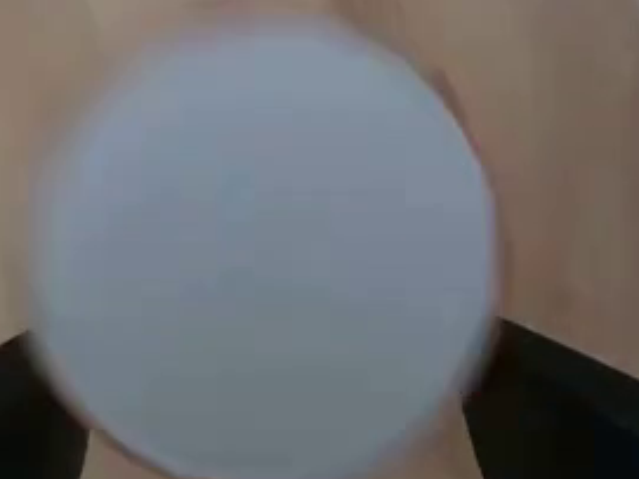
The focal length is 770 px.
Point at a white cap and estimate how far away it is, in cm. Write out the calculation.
Pixel: (267, 220)
Endpoints: (36, 253), (493, 253)
Size in the image = 493 − 36 = 457 px
Physical size ≈ 4.9 cm
Distance from the camera = focal length × physical size / size in the image = 770 × 4.9 / 457 = 8.3 cm
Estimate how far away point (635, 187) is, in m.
0.14
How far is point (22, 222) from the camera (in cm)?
14.7
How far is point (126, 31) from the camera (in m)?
0.15
